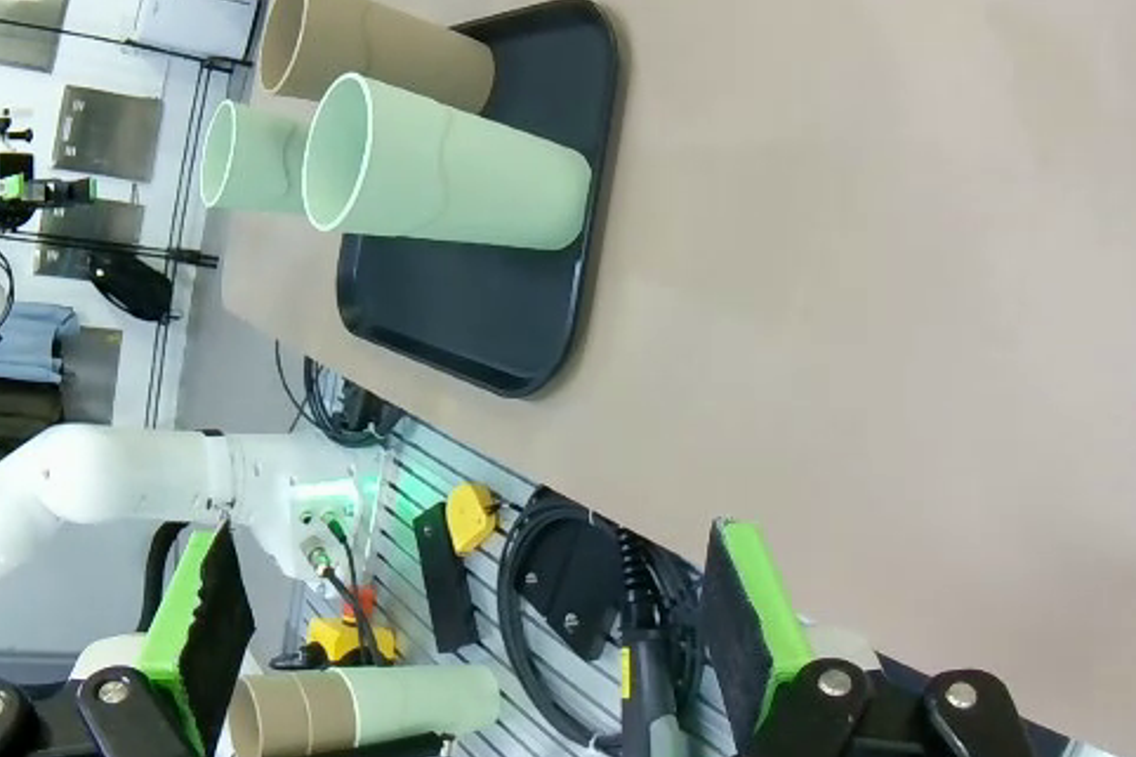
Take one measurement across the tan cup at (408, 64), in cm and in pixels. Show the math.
Actual size ≈ 17.1 cm
Edges: (264, 28), (491, 85)
Size in pixels = √((491 − 264)² + (85 − 28)²) = 234 px
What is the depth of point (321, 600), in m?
1.056
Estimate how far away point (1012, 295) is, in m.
0.292
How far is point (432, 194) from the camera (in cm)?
44.9
